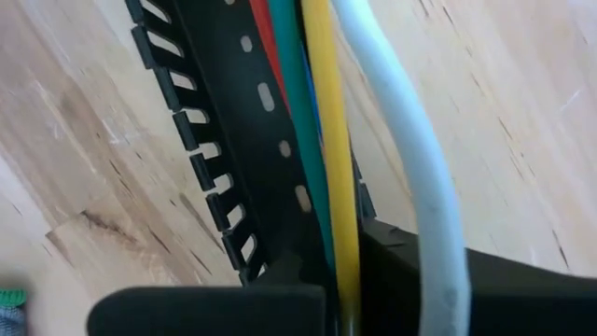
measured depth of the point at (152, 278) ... 6.0 inches
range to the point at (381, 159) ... 5.6 inches
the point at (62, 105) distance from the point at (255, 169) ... 3.8 inches
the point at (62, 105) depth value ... 5.6 inches
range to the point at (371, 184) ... 5.6 inches
